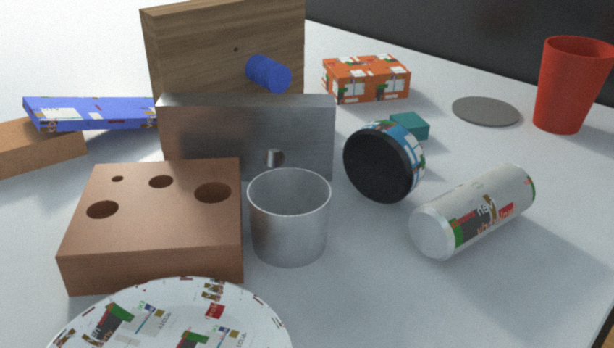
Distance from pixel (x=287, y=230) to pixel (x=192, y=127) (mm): 176 millimeters
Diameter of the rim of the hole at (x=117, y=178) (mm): 11 millimeters
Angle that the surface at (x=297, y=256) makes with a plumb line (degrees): 3 degrees
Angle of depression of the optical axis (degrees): 33 degrees
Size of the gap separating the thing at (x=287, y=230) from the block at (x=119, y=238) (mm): 7 millimeters
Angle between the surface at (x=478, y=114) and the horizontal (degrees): 0 degrees
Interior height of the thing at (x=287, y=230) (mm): 58 millimeters
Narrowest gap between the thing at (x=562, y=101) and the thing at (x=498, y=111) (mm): 17 millimeters
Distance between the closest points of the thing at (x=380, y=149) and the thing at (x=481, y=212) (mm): 27 millimeters
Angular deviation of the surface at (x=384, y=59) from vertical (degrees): 90 degrees
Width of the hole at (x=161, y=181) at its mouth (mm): 24 millimeters
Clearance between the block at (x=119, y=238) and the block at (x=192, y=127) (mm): 21 millimeters
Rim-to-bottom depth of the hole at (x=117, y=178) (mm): 4 millimeters
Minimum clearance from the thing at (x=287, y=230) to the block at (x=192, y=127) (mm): 67 millimeters
